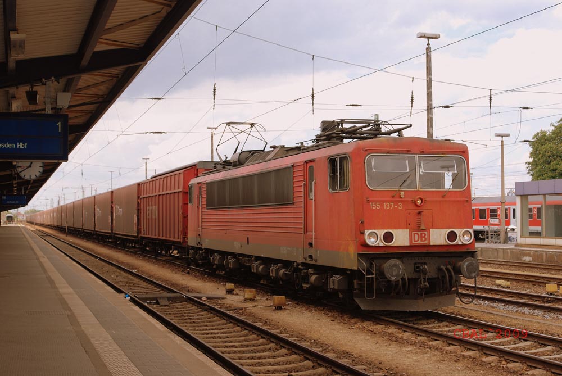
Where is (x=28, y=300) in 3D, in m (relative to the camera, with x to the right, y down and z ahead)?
(-5.10, 2.27, 11.34)

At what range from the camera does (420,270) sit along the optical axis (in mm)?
10164

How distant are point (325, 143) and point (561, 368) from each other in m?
6.25

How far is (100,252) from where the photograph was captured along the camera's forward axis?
33406 millimetres

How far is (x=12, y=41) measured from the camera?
1007 cm

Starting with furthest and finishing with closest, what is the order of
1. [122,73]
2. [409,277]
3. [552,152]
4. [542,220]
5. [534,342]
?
[552,152], [542,220], [122,73], [409,277], [534,342]

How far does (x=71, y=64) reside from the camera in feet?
41.7

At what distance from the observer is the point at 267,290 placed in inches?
580

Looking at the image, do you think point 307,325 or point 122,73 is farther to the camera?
point 122,73

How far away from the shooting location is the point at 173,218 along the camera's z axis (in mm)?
23078

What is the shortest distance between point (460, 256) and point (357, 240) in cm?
217

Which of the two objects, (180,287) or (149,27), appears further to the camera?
(180,287)

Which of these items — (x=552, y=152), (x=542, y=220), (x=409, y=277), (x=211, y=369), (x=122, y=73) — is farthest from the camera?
(x=552, y=152)

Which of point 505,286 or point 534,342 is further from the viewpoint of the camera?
point 505,286

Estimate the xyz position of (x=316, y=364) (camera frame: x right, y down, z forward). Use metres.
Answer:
(0.48, 2.39, 7.61)

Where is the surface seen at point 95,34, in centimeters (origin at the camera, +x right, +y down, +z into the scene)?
(-341, -282, 1033)

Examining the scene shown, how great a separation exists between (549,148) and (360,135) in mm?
49407

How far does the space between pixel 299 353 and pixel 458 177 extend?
199 inches

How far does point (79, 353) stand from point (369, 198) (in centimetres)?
558

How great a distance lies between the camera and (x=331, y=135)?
1202 centimetres

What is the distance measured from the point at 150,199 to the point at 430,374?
73.1 feet

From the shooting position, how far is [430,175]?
10766 millimetres

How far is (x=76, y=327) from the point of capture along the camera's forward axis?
28.2 ft
